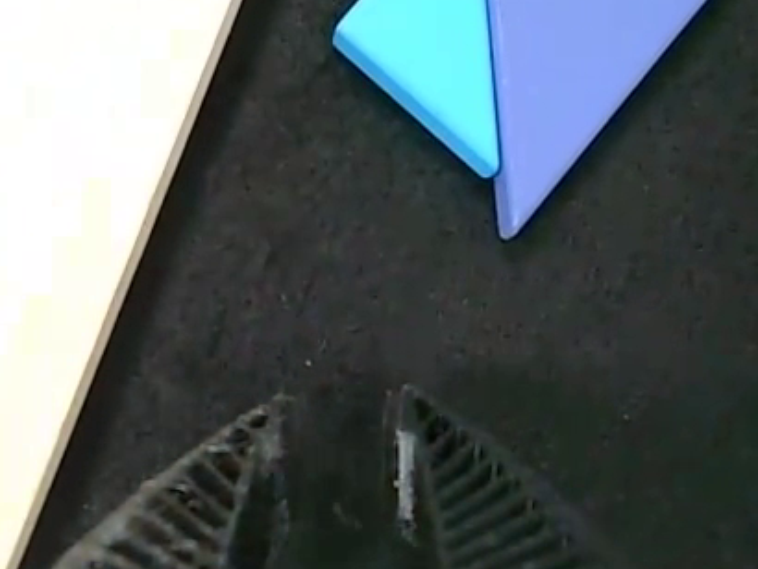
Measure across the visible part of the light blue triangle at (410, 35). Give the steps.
Physical size ≈ 2.6 cm
Endpoints: (333, 41), (488, 29)
Apparent size = sqrt((488 - 333)^2 + (41 - 29)^2) = 155 px
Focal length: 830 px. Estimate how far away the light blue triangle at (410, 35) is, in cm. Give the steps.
Depth = focal length * physical size / apparent size = 830 * 2.6 / 155 = 13.9 cm
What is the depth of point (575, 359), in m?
0.149
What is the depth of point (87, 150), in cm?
13.8
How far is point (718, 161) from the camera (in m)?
0.153
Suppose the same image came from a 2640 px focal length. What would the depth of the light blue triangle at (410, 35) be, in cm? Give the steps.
Depth = focal length * physical size / apparent size = 2640 * 2.6 / 155 = 44.3 cm
